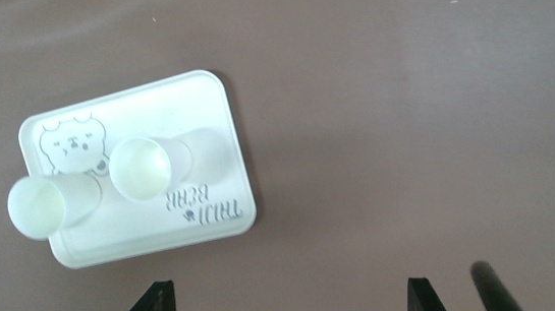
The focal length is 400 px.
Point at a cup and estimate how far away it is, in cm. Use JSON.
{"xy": [44, 203], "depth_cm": 47.2}
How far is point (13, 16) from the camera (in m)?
0.539
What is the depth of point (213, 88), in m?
0.513
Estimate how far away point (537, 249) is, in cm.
48.8
